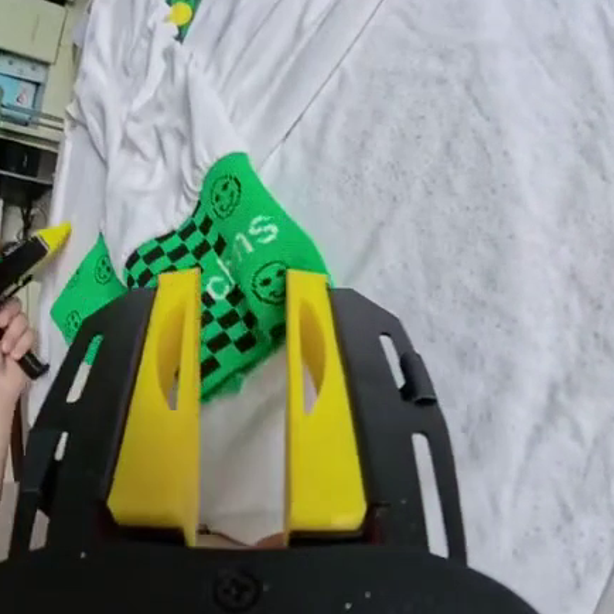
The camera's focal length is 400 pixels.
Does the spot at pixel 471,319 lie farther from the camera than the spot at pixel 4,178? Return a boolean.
false
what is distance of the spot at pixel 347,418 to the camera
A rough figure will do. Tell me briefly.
The distance between the lens and the spot at pixel 347,418 is 8 centimeters.
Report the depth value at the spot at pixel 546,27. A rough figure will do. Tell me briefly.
The camera is separated from the spot at pixel 546,27 by 13 centimeters.
